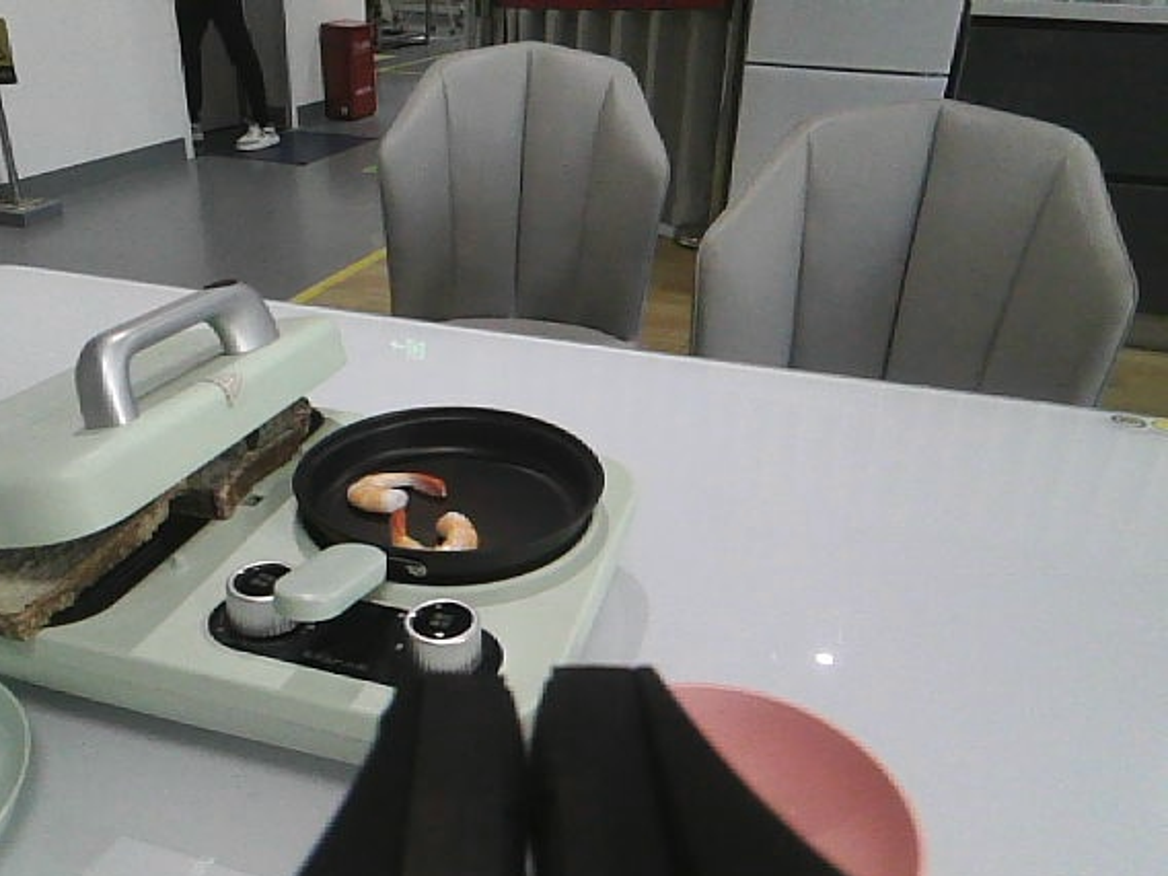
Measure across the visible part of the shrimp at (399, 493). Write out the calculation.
Actual size: about 5.3 cm
Edges: (348, 493), (445, 493)
Apparent size = 445 - 348 = 97 px
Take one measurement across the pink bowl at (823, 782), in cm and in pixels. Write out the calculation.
Actual size: about 10.2 cm
Edges: (718, 685), (921, 875)
Apparent size = sqrt((921 - 718)^2 + (875 - 685)^2) = 278 px
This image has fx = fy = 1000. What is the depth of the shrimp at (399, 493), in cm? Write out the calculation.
Depth = focal length * actual size / apparent size = 1000 * 5.3 / 97 = 54.6 cm
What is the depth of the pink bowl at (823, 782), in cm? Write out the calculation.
Depth = focal length * actual size / apparent size = 1000 * 10.2 / 278 = 36.7 cm
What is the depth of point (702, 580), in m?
0.58
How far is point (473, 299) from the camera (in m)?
1.80
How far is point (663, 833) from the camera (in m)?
0.09
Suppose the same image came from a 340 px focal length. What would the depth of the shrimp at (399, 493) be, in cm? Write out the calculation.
Depth = focal length * actual size / apparent size = 340 * 5.3 / 97 = 18.6 cm
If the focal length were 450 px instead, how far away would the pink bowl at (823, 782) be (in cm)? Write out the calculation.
Depth = focal length * actual size / apparent size = 450 * 10.2 / 278 = 16.5 cm
